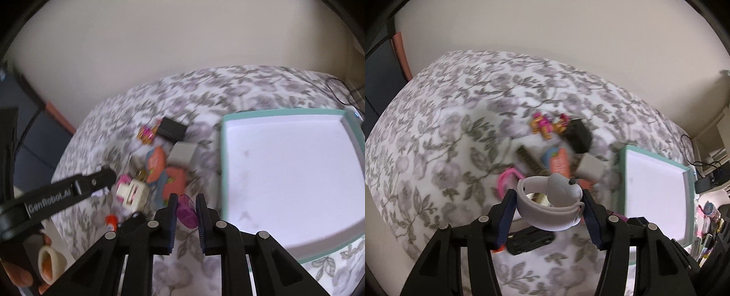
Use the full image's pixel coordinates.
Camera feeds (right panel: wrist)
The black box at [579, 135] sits 0.223 meters from the camera.
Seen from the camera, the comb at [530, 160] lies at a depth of 0.217 meters.
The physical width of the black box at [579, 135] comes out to 0.060 meters.
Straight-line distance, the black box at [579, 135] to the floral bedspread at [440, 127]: 0.295 meters.
